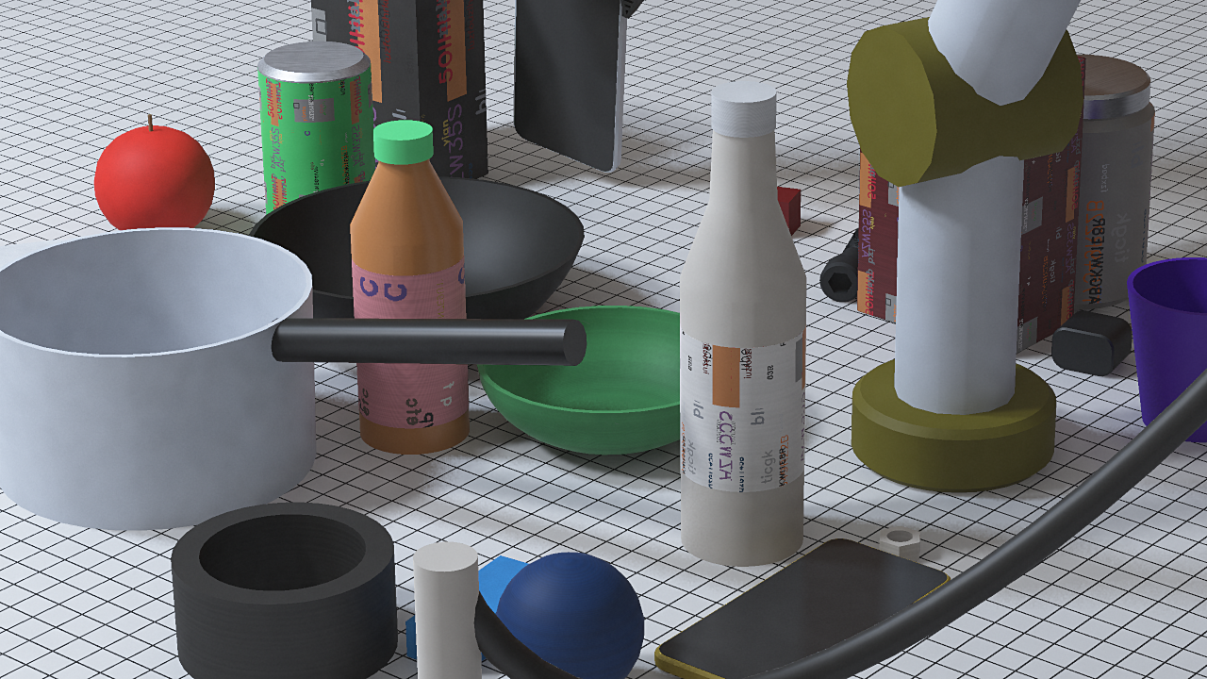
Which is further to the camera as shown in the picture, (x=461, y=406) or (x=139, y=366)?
(x=461, y=406)

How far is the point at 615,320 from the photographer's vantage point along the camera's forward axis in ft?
5.752

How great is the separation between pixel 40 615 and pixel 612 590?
291 millimetres

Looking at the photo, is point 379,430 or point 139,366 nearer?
point 139,366

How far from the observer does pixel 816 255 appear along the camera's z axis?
6.318ft

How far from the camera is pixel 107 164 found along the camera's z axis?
76.12 inches

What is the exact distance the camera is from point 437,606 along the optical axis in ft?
3.682

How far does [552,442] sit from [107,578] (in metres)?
0.242

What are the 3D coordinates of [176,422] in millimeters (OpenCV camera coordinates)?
(-208, 41, 1585)

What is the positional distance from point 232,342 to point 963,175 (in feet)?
1.200

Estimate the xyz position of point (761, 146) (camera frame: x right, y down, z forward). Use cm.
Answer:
(7.3, -8.9, 149.5)

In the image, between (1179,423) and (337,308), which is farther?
(337,308)

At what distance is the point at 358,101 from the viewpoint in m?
1.884

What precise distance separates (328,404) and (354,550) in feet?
0.812

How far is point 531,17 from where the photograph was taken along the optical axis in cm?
198.1

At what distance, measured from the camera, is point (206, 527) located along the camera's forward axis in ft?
4.926

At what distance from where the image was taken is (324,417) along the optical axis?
5.660 feet
